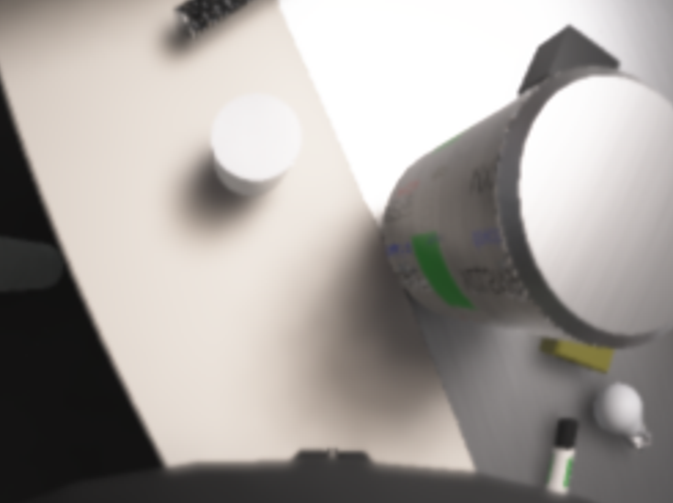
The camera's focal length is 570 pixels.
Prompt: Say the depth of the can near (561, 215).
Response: 126 millimeters

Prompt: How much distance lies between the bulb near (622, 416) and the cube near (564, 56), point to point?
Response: 158 millimeters

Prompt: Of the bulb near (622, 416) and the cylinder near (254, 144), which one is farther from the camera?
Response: the bulb

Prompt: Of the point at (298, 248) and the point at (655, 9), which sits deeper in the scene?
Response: the point at (655, 9)

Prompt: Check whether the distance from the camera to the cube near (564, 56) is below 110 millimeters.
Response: no

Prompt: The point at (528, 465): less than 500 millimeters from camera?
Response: yes

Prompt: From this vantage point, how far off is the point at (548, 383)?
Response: 244 millimeters

